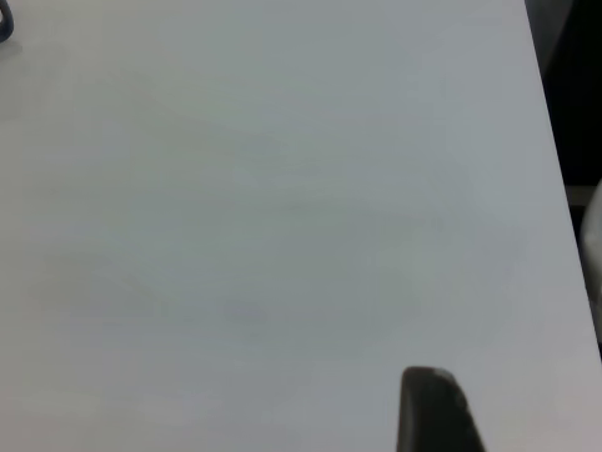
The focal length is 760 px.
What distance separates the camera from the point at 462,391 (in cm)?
49.3

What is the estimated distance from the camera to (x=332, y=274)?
1.716ft

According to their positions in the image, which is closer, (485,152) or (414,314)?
(414,314)

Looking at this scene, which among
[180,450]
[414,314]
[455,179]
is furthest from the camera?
[455,179]

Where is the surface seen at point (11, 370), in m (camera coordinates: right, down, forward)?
(-0.176, 0.088, 0.459)

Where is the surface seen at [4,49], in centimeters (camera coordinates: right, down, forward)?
(-23.1, -13.8, 58.1)

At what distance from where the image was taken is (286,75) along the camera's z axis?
0.607m

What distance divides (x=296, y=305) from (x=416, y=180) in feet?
0.460

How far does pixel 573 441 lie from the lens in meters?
0.488

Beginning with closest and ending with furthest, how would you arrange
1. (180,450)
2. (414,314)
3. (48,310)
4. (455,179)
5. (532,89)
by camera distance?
1. (180,450)
2. (48,310)
3. (414,314)
4. (455,179)
5. (532,89)

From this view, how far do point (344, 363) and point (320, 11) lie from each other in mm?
313

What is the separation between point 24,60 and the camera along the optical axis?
57.8 centimetres

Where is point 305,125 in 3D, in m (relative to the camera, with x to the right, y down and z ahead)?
(0.003, -0.078, 0.584)

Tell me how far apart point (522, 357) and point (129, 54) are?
36.8 centimetres

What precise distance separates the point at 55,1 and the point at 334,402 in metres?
0.392

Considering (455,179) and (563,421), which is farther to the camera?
(455,179)

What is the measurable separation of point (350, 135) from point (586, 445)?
266mm

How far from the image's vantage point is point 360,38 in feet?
2.093

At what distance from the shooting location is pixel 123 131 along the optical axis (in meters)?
0.558

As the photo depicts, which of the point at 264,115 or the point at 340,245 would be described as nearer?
the point at 340,245

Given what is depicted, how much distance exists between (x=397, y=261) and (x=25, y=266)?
0.252 metres

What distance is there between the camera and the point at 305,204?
548 mm

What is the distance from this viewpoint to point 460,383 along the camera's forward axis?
1.628ft
